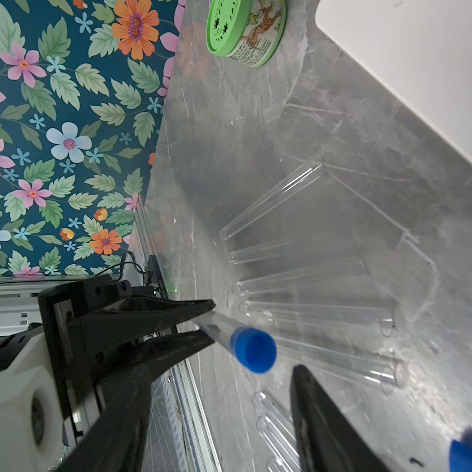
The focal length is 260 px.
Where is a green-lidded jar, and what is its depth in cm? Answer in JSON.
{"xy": [246, 23], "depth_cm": 23.2}
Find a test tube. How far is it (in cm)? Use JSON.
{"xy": [308, 172], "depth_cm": 21.6}
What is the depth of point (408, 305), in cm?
14.9
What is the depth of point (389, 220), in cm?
16.1
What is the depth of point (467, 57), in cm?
9.0
